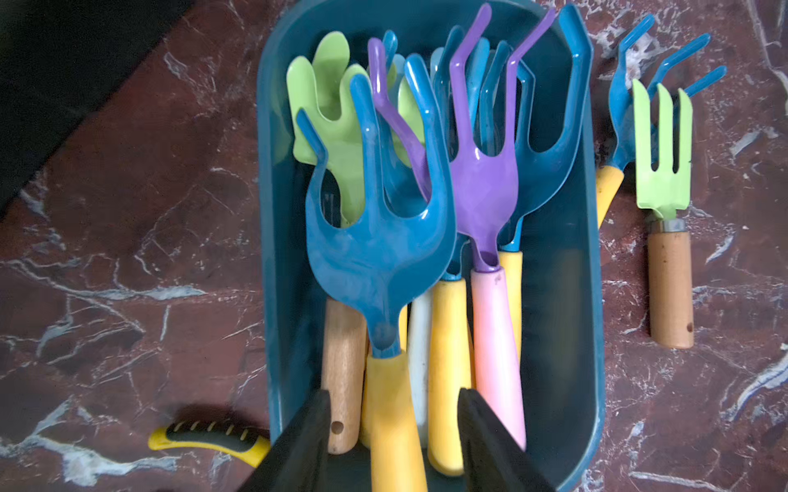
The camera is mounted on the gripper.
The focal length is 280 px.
What is the depth value of the box at pixel 553,319 (mm)? Just the number.
166
Lateral offset, tool tip to the purple rake at pixel 482,187 (mm)?
right: 46
How much more must the gripper move forward for its fingers to be level with the purple rake at pixel 482,187 (mm)? Just the number.
77
